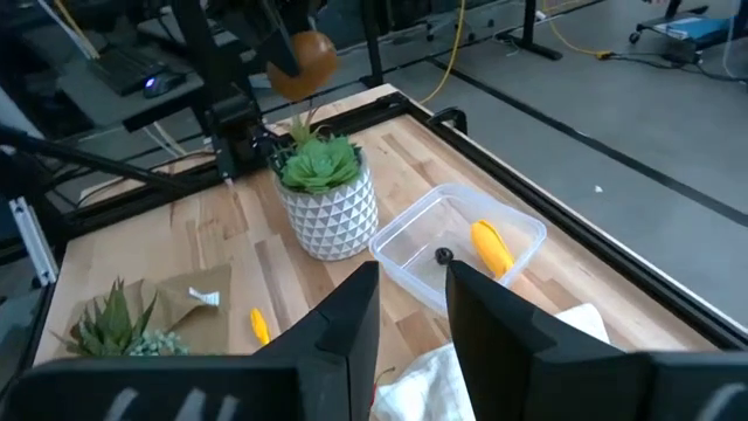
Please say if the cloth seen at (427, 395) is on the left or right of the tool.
right
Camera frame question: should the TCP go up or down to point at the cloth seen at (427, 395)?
Down, in the image.
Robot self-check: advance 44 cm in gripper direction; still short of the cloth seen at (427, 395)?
nope
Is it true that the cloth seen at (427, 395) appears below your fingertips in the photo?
Yep.
